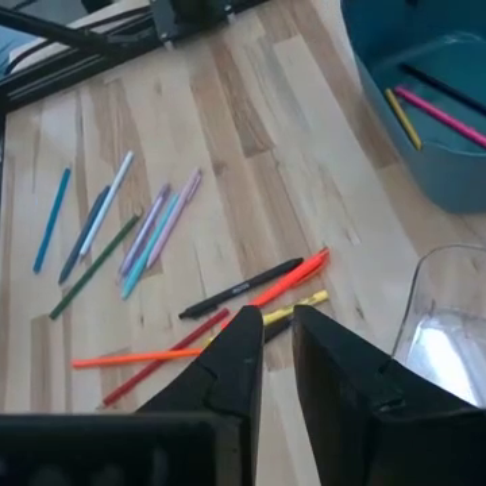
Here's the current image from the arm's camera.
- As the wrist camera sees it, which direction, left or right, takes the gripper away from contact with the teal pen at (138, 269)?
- right
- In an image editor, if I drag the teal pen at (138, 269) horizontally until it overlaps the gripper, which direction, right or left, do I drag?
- right
